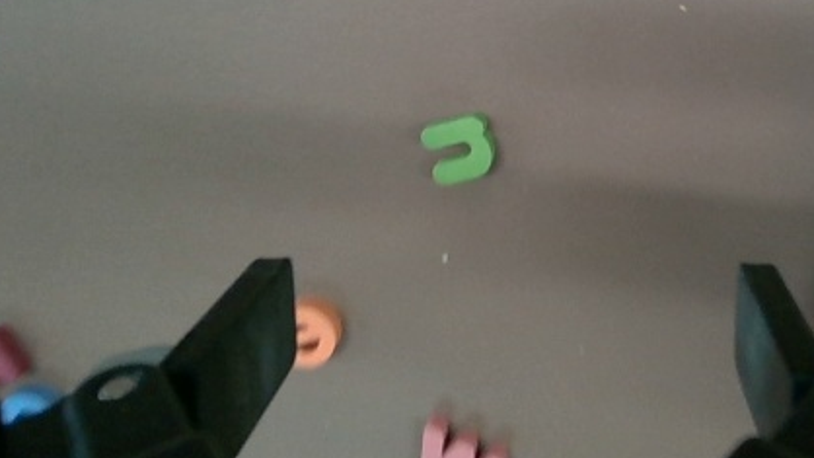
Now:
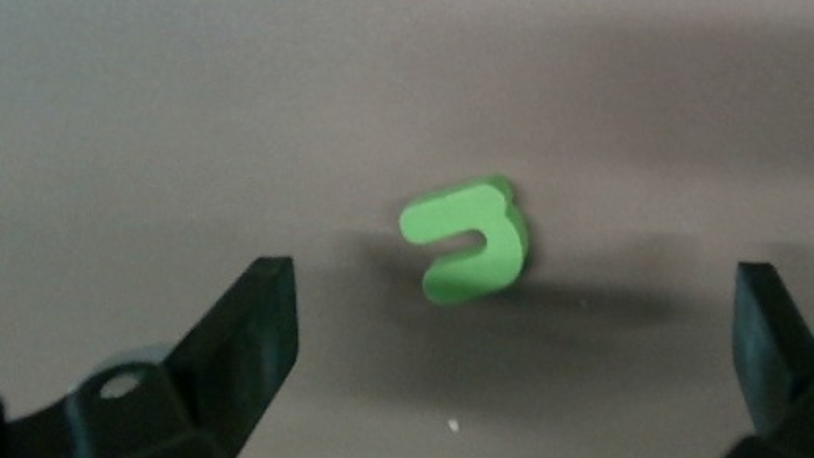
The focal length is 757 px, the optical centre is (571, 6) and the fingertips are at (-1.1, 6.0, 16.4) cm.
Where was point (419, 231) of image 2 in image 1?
[431, 142]
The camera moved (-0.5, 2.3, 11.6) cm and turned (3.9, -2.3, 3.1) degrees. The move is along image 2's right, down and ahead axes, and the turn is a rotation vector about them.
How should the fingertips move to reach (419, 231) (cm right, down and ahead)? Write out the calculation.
Same point in image 1: (431, 142)
Lens distortion: small
With the camera's turn undone = (431, 142) rotated by (-3.9, 2.3, -3.1) degrees = (469, 202)
Shift in x = 469 − 419 = 50 px
Pixels from centre = 469 − 571 = -102 px
Depth = (focal length × move right − pixels from centre × move ahead) ÷ shift = (757 × (-0.5) − (-102) × 11.6) ÷ 50 = (-378.5 − (-1183.2)) ÷ 50 = 804.7 ÷ 50 = 16.1 cm
Right of the camera = (x − centre x) × depth ÷ focal length = (419 − 571) × 16.1 ÷ 757 = -3.2 cm
Down from the camera = (y − centre y) × depth ÷ focal length = (231 − 6) × 16.1 ÷ 757 = 4.8 cm
Offset = (right, down, depth) − fingertips = (-3.2, 4.8, 16.1) − (-1.1, 6.0, 16.4) = (-2.1, -1.2, -0.3) cm
Between the fingers? maybe
